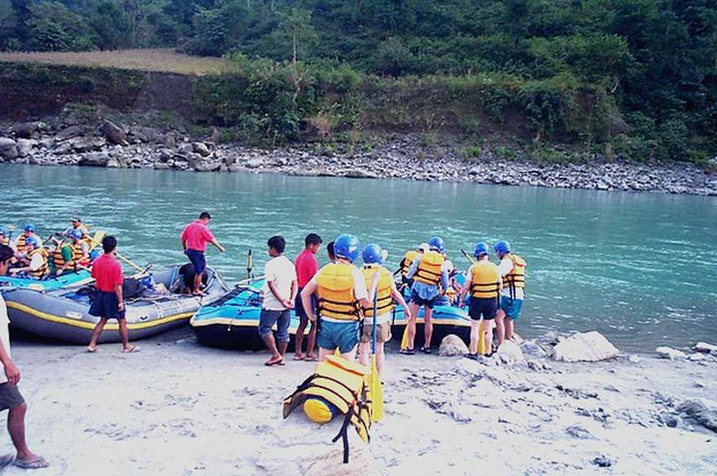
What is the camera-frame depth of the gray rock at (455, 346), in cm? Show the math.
Edge pixels: (438, 350), (468, 350)
Actual size across the line of sight ≈ 38.1 cm
Size in pixels = 468 - 438 = 30 px
Focal length ≈ 590 px
Distance = focal length · actual size / size in pixels = 590 · 38.1 / 30 = 749.3 cm
